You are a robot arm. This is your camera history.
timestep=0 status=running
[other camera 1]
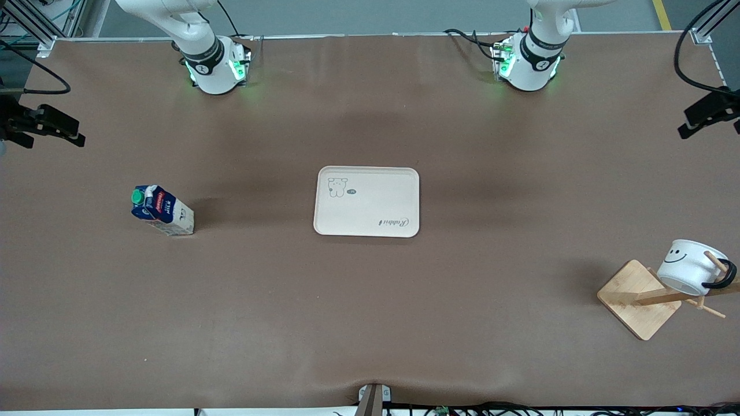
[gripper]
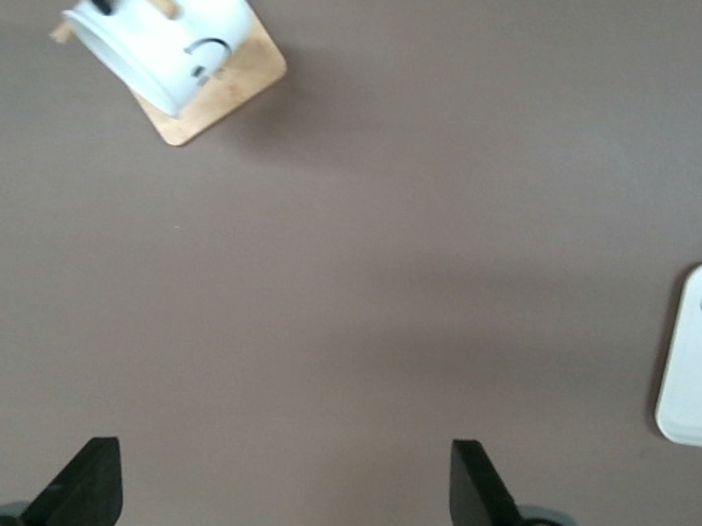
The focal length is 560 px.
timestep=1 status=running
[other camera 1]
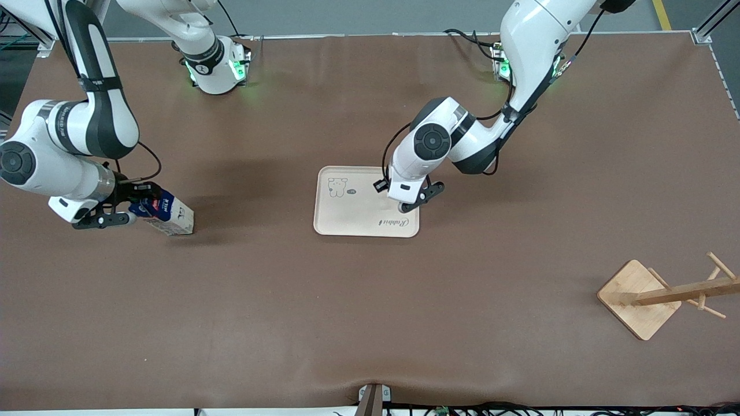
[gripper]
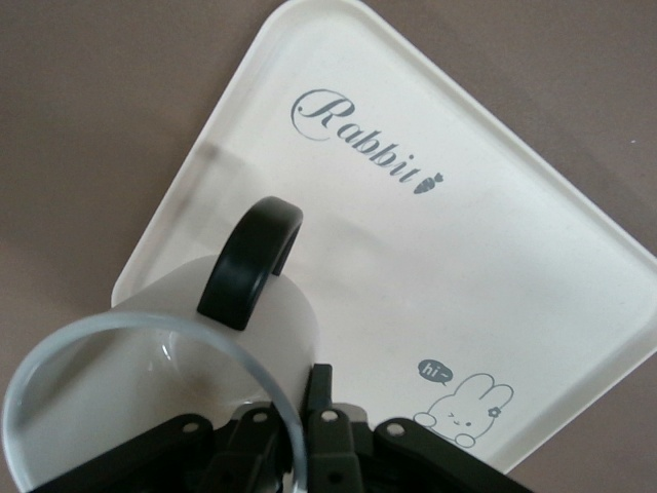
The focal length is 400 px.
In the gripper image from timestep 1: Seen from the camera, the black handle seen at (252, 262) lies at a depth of 11.3 cm.
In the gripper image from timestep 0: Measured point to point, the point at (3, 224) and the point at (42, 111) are 13.9 cm apart.
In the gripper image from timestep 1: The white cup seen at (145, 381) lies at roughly 17.7 cm from the camera.
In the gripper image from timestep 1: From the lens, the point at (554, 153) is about 21.4 cm away.
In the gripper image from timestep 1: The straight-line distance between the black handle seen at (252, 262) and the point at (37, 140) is 16.3 cm.
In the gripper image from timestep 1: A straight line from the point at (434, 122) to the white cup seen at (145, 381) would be 18.5 cm long.
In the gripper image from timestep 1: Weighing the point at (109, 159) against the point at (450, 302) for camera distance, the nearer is the point at (109, 159).
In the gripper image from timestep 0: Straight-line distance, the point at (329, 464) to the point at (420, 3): 54.9 cm.
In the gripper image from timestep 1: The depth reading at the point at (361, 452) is 10.9 cm.
